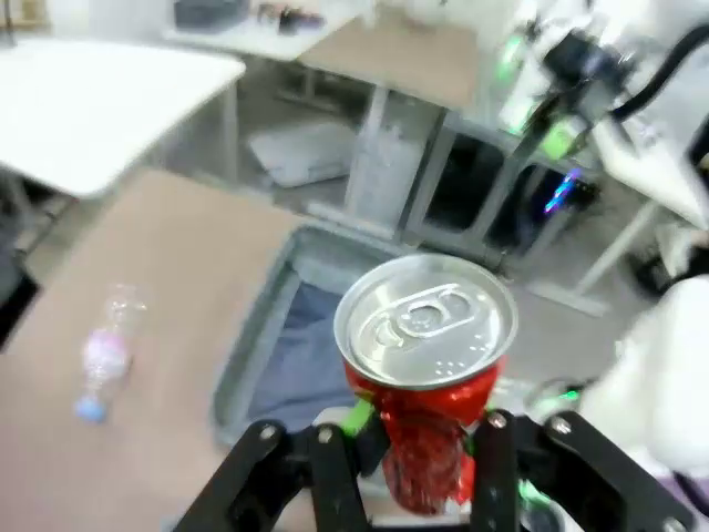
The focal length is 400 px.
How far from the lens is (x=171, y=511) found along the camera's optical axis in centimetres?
34.2

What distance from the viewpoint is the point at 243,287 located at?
1.748ft

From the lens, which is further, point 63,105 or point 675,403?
point 63,105

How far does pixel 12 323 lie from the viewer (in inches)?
31.52

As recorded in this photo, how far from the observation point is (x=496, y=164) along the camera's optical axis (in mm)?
1426

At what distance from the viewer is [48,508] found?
11.73 inches

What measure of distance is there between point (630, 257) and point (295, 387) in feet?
8.051

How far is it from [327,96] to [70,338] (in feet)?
8.092

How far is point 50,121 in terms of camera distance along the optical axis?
0.695 m

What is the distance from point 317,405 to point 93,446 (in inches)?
10.77

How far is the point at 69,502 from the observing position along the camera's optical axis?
12.27 inches

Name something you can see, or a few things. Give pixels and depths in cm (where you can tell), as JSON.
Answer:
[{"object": "can", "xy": [425, 331], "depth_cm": 11.2}, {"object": "basket", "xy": [249, 354]}]

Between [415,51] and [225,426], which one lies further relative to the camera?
[415,51]

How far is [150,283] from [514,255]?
5.112ft

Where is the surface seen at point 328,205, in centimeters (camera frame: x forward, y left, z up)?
(188.1, 12.3, 31.3)

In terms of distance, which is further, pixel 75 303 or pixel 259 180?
pixel 259 180

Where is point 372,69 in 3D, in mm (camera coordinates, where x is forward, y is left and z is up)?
(1276, -64, 703)

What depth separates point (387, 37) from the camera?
1.524 m
